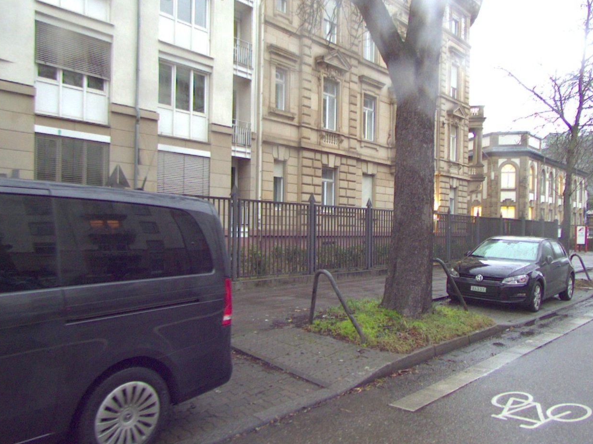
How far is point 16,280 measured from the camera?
8.76 ft

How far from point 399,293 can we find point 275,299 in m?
2.61

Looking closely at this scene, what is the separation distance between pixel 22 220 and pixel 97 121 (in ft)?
41.0

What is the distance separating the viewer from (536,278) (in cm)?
954

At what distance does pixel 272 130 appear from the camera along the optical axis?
19232 millimetres

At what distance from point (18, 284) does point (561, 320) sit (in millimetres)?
8816

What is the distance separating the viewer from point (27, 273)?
8.73 ft

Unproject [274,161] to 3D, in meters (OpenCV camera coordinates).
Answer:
(-0.91, -2.39, 19.44)

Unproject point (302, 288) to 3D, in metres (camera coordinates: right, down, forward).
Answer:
(0.13, 1.45, 10.70)

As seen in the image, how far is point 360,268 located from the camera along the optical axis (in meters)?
13.6

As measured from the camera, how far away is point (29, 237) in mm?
2708

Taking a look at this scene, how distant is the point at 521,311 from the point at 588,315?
1261 mm

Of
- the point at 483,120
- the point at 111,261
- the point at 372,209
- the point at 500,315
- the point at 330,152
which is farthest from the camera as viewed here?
the point at 483,120

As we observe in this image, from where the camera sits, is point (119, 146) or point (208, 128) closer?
point (119, 146)

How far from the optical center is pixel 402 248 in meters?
7.28

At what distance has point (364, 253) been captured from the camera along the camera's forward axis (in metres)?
14.8

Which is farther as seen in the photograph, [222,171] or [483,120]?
[483,120]

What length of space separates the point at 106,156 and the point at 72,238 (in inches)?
480

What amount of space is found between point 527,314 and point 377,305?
11.0ft

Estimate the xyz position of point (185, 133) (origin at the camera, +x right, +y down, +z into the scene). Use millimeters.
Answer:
(-3865, -2957, 16359)

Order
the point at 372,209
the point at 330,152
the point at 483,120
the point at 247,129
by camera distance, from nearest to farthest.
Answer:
the point at 372,209 < the point at 247,129 < the point at 330,152 < the point at 483,120

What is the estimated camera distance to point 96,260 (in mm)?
2995

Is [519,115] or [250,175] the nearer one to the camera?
[519,115]
